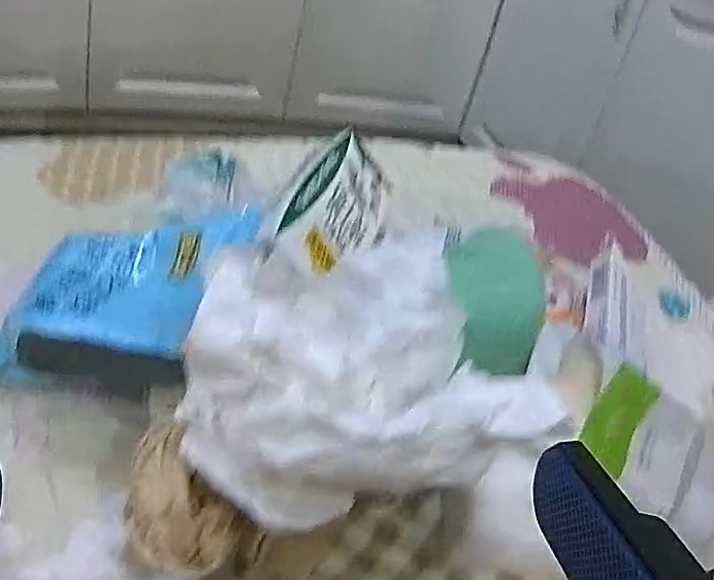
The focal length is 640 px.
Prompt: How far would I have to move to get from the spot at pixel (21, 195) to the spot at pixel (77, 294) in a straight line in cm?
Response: 15.2

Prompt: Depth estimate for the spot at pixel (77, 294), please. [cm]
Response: 22.0

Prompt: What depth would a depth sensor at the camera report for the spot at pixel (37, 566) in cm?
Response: 18.5

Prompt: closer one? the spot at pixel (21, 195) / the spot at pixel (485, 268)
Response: spot at pixel (485, 268)

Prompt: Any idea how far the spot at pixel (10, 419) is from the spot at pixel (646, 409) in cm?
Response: 26.3

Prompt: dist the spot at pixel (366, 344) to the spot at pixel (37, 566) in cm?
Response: 13.8

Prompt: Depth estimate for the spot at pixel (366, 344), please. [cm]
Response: 19.7

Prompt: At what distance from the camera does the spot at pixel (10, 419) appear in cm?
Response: 22.6

